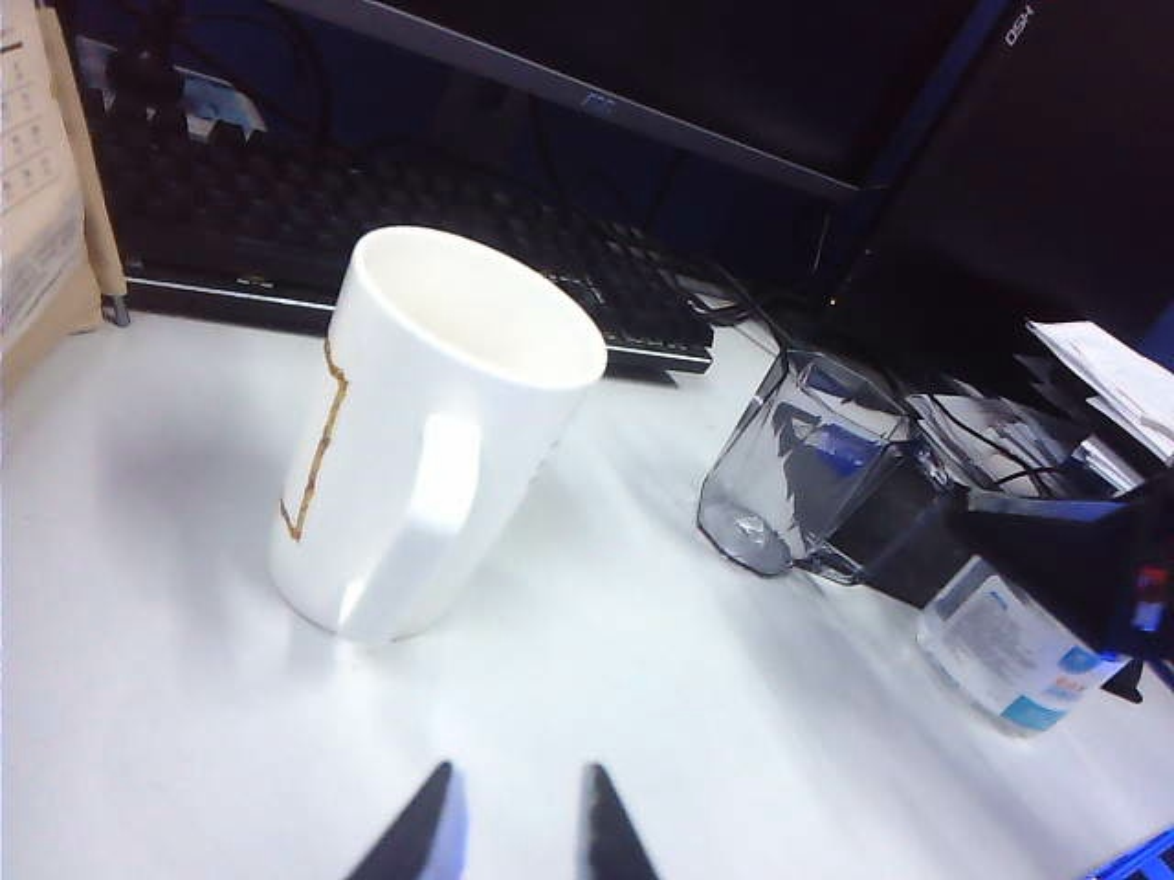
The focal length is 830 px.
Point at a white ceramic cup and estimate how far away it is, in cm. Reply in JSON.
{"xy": [431, 431], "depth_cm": 22.8}
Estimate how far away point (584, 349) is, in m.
0.27
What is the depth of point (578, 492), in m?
0.42
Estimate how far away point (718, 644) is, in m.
0.38
